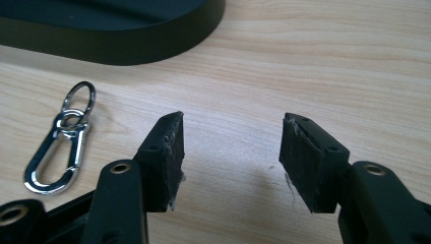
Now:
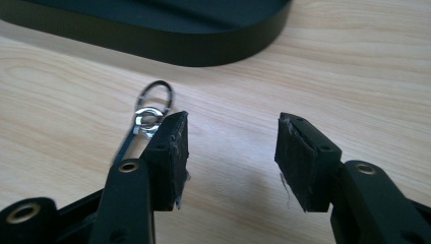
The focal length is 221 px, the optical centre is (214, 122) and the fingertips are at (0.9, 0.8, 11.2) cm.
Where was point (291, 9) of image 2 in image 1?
[228, 2]
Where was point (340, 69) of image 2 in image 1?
[273, 58]
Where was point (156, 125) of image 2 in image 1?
[78, 127]
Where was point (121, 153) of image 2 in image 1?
[36, 158]
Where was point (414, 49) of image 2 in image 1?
[345, 35]
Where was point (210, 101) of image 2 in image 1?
[140, 98]
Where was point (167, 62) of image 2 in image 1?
[97, 62]
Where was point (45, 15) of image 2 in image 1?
out of view
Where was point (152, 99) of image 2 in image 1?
[76, 100]
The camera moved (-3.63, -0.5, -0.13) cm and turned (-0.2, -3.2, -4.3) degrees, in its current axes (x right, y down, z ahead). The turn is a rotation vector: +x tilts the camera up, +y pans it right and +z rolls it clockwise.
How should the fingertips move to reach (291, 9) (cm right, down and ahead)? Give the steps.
Match in image 1: (228, 2)
Lens distortion: small
Corrected for the turn = (228, 2) rotated by (0.2, 3.2, 4.3) degrees = (250, 2)
Parallax in x = 250 - 291 = -41 px
Pixels from centre = 250 - 214 = 36 px
Depth = (focal length * move right - pixels from centre * move ahead) / parallax = (221 * (-3.63) - 36 * (-0.13)) / (-41) = (-802.23 - (-4.68)) / (-41) = -797.55 / (-41) = 19.5 cm
Right of the camera = (x - centre x) * depth / focal length = (291 - 214) * 19.5 / 221 = 6.8 cm
Down from the camera = (y - centre y) * depth / focal length = (9 - 122) * 19.5 / 221 = -10.0 cm
From the fingertips = (right, down, depth) - fingertips = (6.8, -10.0, 19.5) - (0.9, 0.8, 11.2) = (5.9, -10.8, 8.3) cm
Between the fingers? no
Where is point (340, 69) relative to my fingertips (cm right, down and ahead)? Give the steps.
Match in image 1: (273, 58)
Lens distortion: small
Corrected for the turn = (273, 58) rotated by (0.2, 3.2, 4.3) degrees = (291, 61)
Parallax in x = 291 - 340 = -49 px
Pixels from centre = 291 - 214 = 77 px
Depth = (focal length * move right - pixels from centre * move ahead) / parallax = (221 * (-3.63) - 77 * (-0.13)) / (-49) = (-802.23 - (-10.01)) / (-49) = -792.22 / (-49) = 16.2 cm
Right of the camera = (x - centre x) * depth / focal length = (340 - 214) * 16.2 / 221 = 9.2 cm
Down from the camera = (y - centre y) * depth / focal length = (69 - 122) * 16.2 / 221 = -3.9 cm
From the fingertips = (right, down, depth) - fingertips = (9.2, -3.9, 16.2) - (0.9, 0.8, 11.2) = (8.3, -4.7, 5.0) cm
Between the fingers? no
